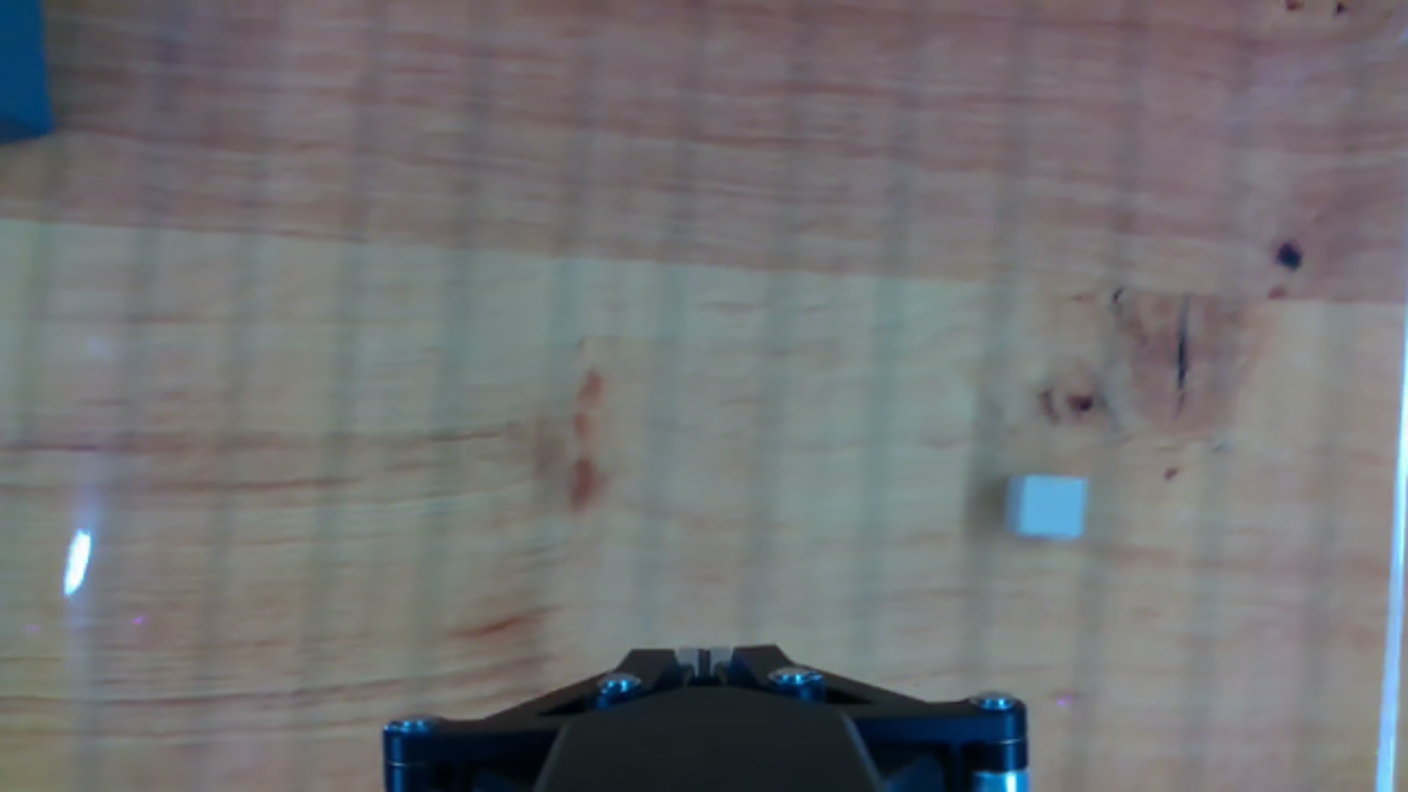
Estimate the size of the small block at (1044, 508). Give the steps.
Actual span ≈ 2.5 cm
Edge pixels: (1006, 508), (1083, 508)
Span in pixels = 1083 − 1006 = 77 px
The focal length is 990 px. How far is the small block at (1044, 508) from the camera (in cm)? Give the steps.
Distance from the camera = focal length × actual span ÷ span in pixels = 990 × 2.5 ÷ 77 = 32.1 cm
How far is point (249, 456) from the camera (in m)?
0.37
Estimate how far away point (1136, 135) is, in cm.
36.5
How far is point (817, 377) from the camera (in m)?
0.37
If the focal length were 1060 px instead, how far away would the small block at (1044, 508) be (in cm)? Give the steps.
Distance from the camera = focal length × actual span ÷ span in pixels = 1060 × 2.5 ÷ 77 = 34.4 cm
